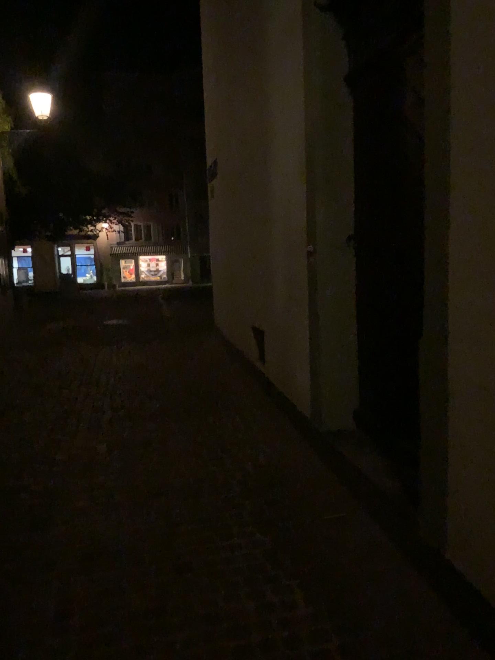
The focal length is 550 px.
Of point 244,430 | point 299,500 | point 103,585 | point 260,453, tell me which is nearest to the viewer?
point 103,585

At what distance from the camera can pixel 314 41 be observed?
3.66 m

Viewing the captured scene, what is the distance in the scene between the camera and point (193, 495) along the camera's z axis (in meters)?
3.24

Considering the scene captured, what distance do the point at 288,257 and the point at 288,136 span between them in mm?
899

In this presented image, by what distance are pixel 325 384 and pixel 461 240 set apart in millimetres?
1922

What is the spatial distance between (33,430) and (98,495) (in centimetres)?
147

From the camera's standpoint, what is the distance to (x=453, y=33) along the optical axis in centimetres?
190

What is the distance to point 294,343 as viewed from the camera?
14.0 ft

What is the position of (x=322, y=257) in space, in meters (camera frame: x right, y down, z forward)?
(0.51, -0.43, 3.67)

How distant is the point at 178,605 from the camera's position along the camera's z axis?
2.28m

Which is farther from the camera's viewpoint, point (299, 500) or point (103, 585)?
point (299, 500)

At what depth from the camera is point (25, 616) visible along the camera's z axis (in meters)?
2.29

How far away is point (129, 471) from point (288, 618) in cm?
172

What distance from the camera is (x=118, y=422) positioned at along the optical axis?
4.56 meters

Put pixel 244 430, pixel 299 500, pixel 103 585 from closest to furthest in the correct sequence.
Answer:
1. pixel 103 585
2. pixel 299 500
3. pixel 244 430

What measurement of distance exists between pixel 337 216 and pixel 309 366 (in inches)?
41.7

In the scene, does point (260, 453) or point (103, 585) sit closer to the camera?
point (103, 585)

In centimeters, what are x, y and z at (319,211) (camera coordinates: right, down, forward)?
(49, -74, 366)

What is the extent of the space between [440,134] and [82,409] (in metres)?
3.93

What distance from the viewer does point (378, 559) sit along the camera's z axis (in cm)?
251

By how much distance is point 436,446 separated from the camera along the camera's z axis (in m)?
2.19

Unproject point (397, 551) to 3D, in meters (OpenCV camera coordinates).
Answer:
(0.70, 1.06, 2.55)

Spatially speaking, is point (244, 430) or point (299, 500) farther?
point (244, 430)
